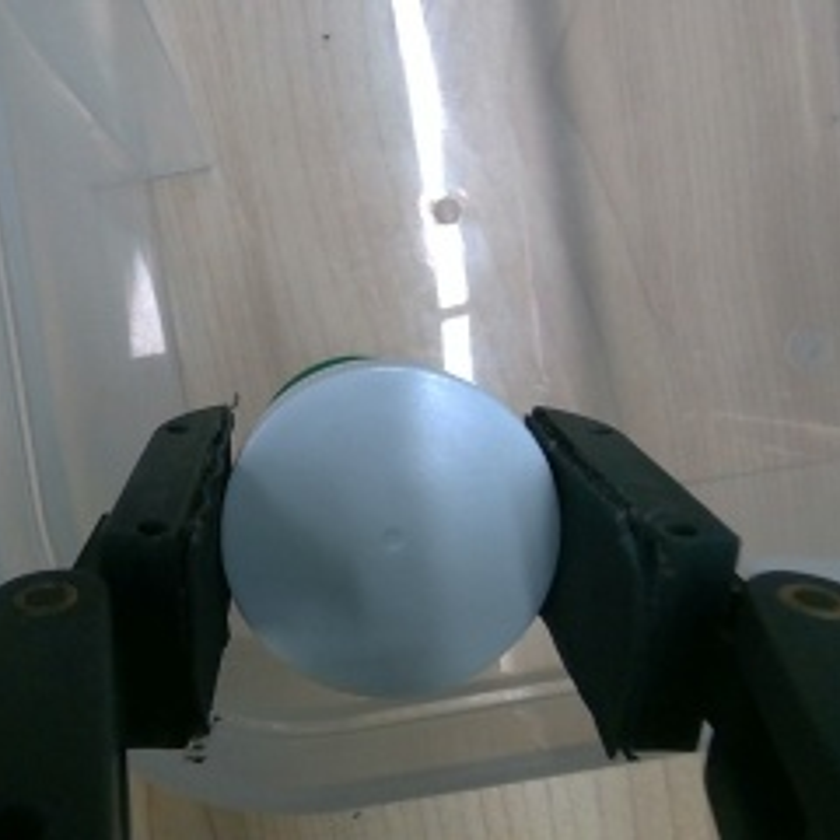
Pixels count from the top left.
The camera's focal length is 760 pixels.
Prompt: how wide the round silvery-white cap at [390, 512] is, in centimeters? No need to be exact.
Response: 4 cm.

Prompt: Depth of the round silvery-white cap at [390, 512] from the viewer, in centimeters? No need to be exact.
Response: 9 cm.

